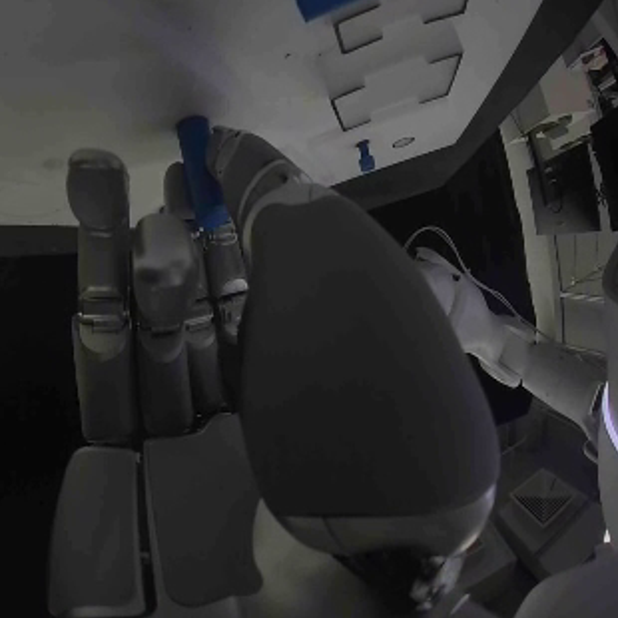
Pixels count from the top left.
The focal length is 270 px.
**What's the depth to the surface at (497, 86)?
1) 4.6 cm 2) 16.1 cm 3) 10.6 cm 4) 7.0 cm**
2)

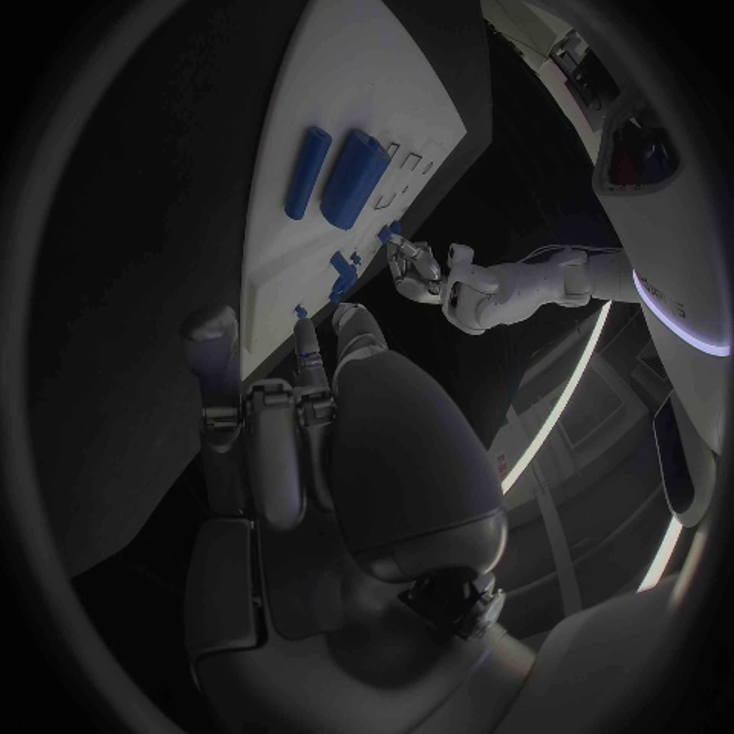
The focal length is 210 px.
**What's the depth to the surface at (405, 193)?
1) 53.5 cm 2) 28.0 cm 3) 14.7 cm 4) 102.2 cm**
2)

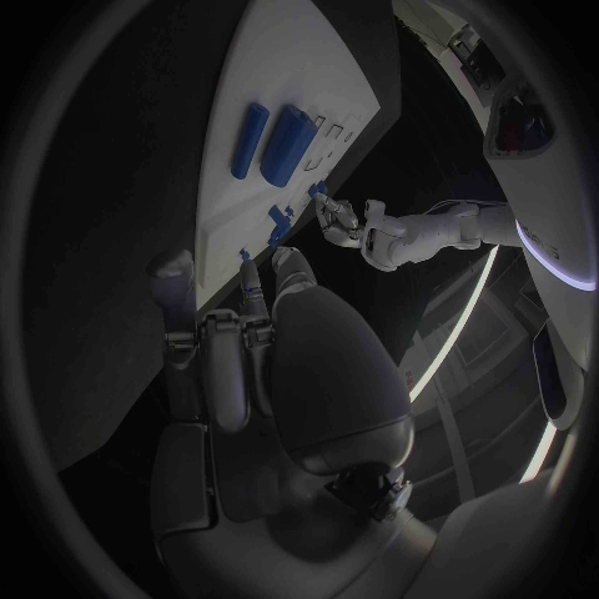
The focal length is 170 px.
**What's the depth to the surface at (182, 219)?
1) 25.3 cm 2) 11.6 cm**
2)

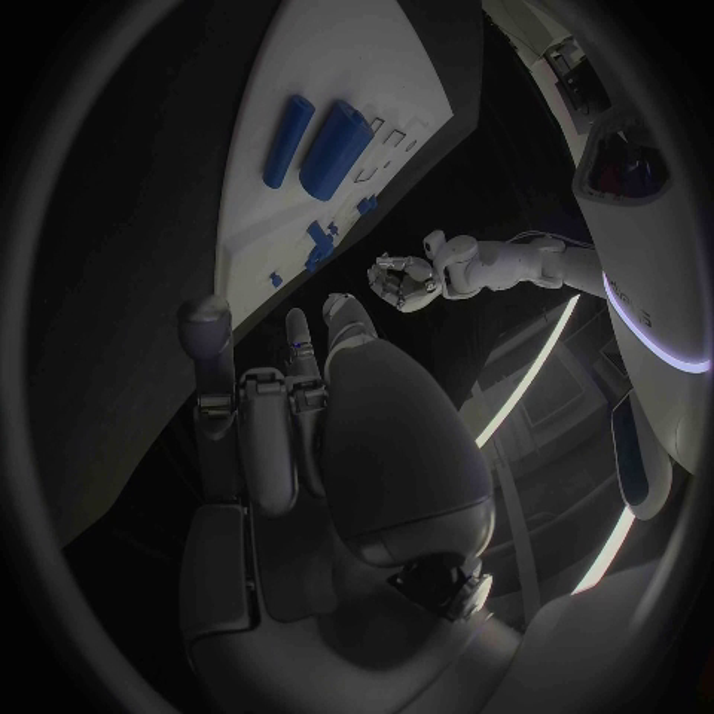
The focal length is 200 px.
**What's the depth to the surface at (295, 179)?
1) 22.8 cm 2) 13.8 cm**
2)

